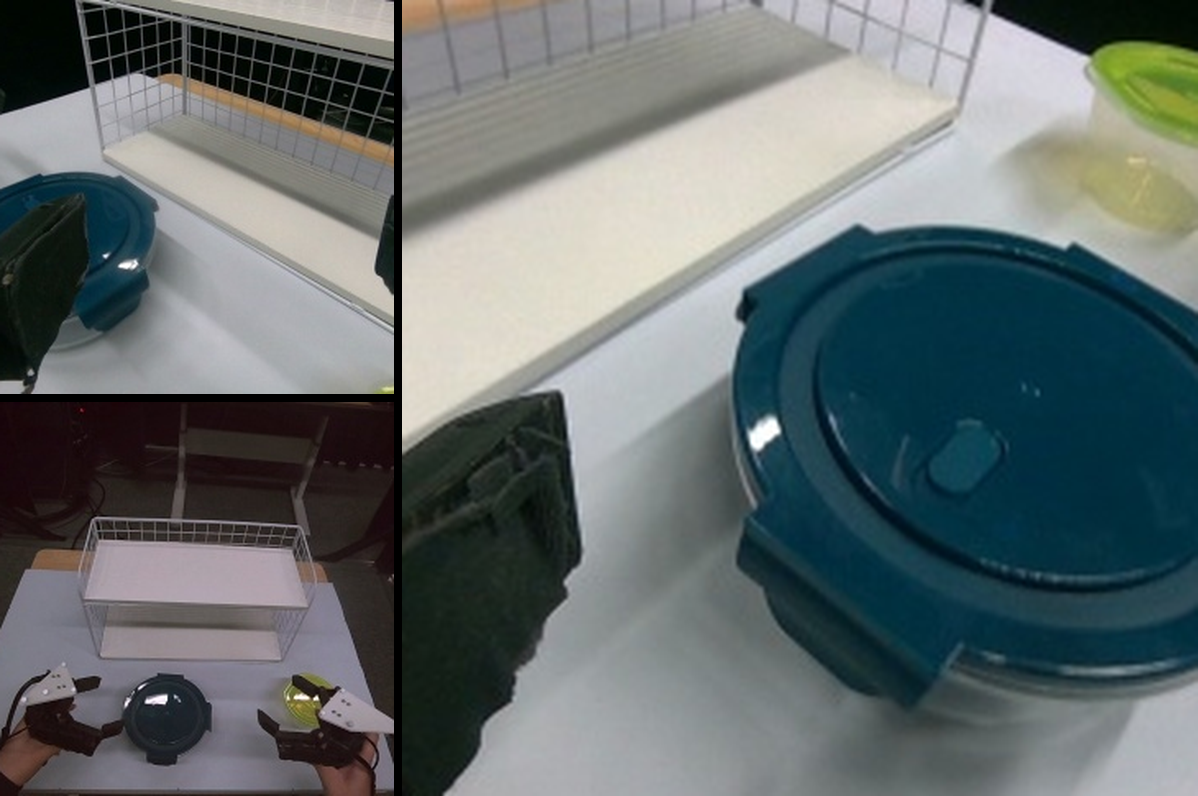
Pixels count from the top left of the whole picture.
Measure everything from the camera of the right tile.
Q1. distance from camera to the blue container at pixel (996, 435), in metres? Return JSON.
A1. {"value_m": 0.180}

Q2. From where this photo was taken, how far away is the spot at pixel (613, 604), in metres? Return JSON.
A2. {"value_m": 0.211}

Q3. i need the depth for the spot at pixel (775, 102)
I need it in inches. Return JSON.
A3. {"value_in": 15.3}

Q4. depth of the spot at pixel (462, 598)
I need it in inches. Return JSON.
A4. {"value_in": 2.8}

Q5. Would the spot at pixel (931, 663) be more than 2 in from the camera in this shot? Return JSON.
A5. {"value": true}

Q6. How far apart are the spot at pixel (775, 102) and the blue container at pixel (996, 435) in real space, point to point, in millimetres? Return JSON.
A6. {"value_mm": 272}

